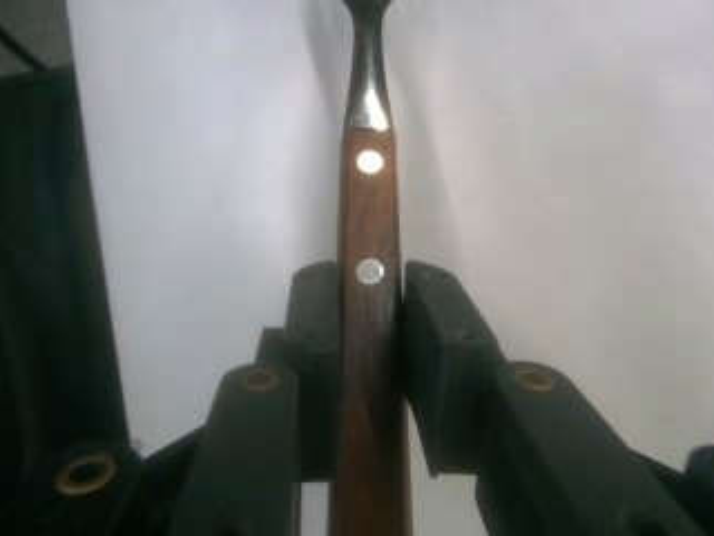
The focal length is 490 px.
Input: please estimate depth for the riveted wooden handle located at (369,336)
I need it in mm. Format: JSON
Output: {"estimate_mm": 88}
Input: please estimate depth for the spot at pixel (255,383)
I need it in mm. Format: JSON
Output: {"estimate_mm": 68}
Input: please estimate depth for the spot at pixel (536,351)
I need it in mm. Format: JSON
Output: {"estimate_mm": 142}
Input: please estimate depth for the spot at pixel (175,329)
I need it in mm. Format: JSON
Output: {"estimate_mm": 141}
